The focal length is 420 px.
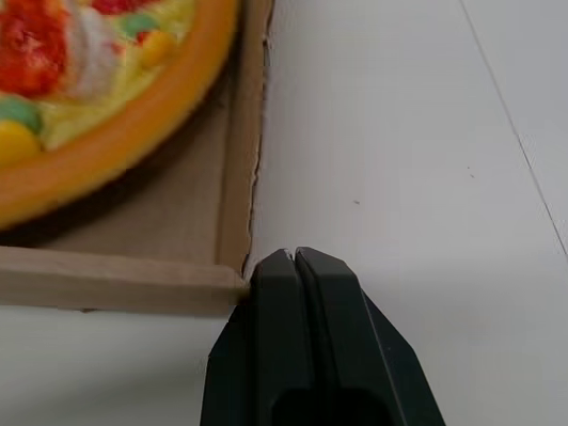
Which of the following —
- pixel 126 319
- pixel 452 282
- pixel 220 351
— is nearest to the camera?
pixel 220 351

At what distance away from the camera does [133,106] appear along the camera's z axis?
10.7 cm

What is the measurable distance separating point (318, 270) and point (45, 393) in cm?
6.7

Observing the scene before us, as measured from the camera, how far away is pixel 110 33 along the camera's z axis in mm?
115

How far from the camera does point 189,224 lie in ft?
0.40

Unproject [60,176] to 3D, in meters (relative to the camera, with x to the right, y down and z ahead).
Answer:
(-0.050, -0.008, 0.092)

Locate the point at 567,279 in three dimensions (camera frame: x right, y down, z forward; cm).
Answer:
(9.0, 2.1, 13.5)

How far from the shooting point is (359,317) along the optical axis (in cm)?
6.7

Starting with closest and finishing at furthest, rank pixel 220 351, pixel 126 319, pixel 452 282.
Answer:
1. pixel 220 351
2. pixel 126 319
3. pixel 452 282

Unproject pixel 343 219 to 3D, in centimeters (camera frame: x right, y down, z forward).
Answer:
(1.8, 0.2, 12.6)

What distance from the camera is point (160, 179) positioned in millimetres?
126

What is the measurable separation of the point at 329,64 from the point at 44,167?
0.320 ft

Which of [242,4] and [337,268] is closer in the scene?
[337,268]

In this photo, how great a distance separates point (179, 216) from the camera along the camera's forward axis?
12.2cm

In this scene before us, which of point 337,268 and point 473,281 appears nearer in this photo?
point 337,268

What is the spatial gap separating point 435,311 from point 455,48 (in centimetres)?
10.5

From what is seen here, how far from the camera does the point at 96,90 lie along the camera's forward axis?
108mm

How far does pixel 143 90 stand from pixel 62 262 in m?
0.06

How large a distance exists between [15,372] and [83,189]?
44 mm

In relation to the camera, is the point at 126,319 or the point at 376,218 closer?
the point at 126,319

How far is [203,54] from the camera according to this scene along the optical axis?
119mm

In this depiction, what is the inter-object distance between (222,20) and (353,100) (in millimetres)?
50

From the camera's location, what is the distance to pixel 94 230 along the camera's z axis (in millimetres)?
116
